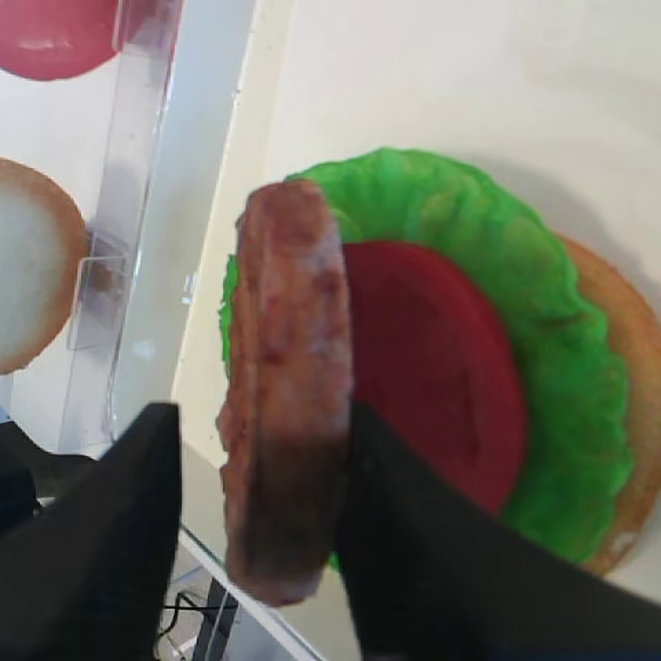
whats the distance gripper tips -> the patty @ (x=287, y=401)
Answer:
16 millimeters
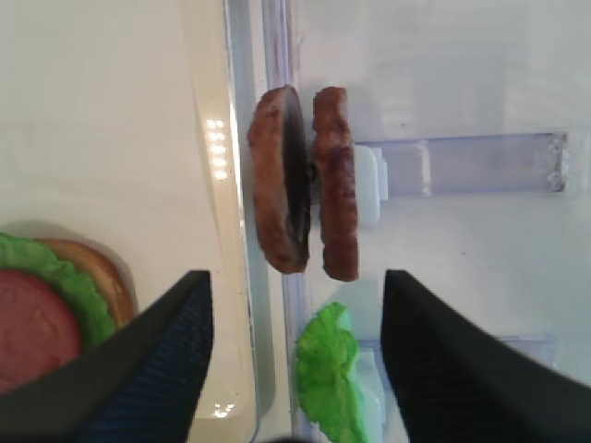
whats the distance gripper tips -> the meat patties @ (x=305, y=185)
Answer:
93 millimeters
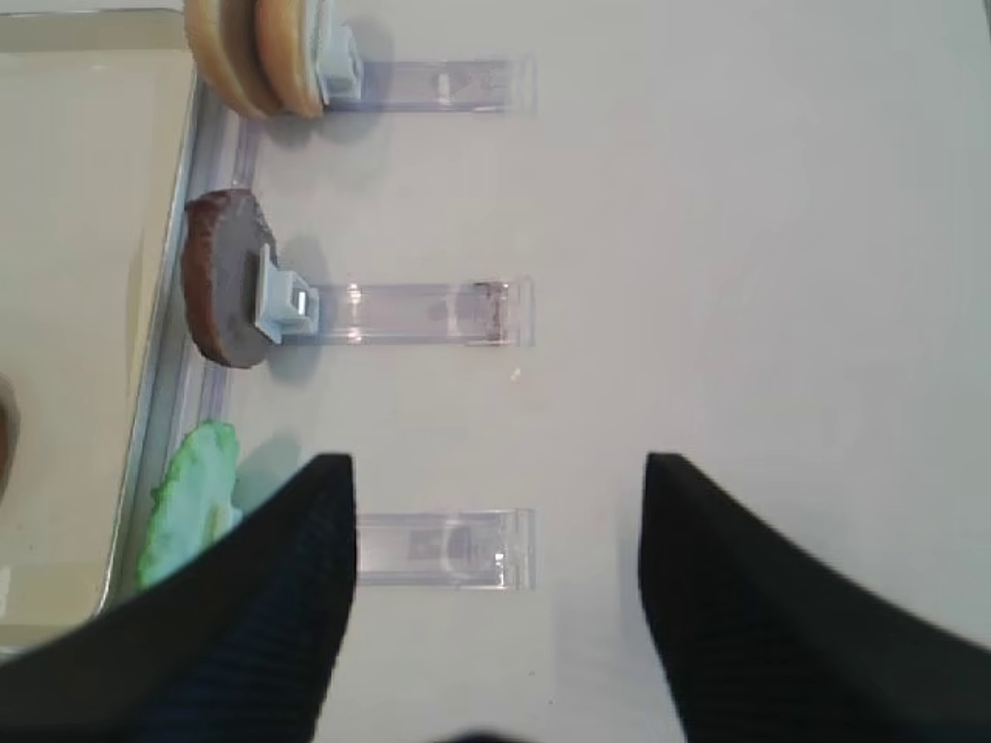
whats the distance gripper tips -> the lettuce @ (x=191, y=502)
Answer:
236 millimeters
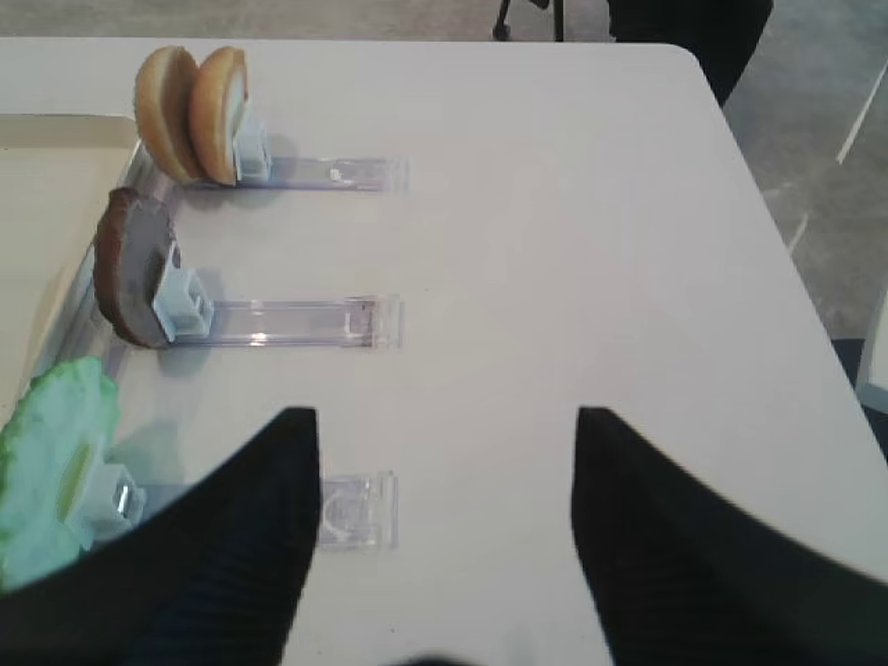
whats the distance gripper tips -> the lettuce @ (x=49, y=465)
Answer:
235 millimeters
